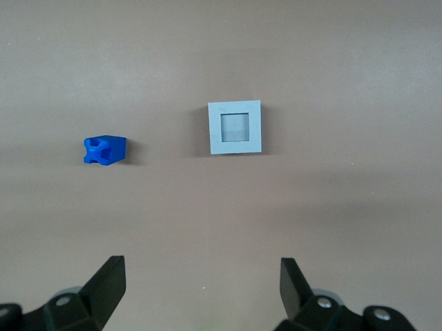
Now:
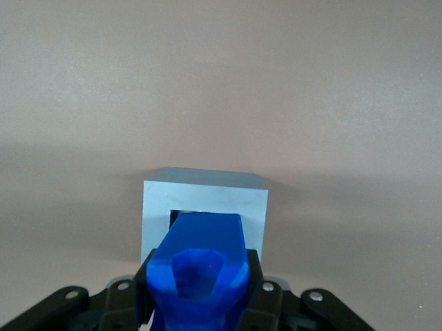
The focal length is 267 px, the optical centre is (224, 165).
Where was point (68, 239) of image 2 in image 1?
[166, 149]
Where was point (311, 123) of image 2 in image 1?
[280, 74]
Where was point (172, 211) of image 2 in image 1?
[220, 115]
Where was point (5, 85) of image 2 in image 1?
[130, 75]
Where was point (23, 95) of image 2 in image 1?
[139, 79]
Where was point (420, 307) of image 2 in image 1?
[351, 165]
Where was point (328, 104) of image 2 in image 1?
[287, 63]
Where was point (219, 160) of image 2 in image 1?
[236, 98]
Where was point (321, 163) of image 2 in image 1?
[288, 93]
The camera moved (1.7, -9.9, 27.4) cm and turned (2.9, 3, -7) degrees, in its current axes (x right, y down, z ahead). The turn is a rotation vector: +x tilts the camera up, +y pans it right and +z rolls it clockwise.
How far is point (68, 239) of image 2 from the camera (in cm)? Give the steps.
Match in image 1: (166, 149)
Lens distortion: small
With the camera's turn undone = (166, 149) rotated by (-2.9, -3, 7) degrees = (153, 155)
Shift in x = 153 - 68 = 85 px
Pixels from centre = 153 - 224 = -71 px
Depth = (focal length * move right - pixels from centre * move ahead) / shift = (267 * 1.7 - (-71) * 27.4) / 85 = (453.9 - (-1945.4)) / 85 = 2399.3 / 85 = 28.2 cm
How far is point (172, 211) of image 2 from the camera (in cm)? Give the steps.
Match in image 1: (220, 115)
Lens distortion: small
With the camera's turn undone = (220, 115) rotated by (-2.9, -3, 7) degrees = (211, 128)
Shift in y = 128 - 211 = -83 px
Pixels from centre = 128 - 165 = -37 px
Depth = (focal length * move down - pixels from centre * move ahead) / shift = (267 * (-9.9) - (-37) * 27.4) / (-83) = (-2643.3 - (-1013.8)) / (-83) = -1629.5 / (-83) = 19.6 cm
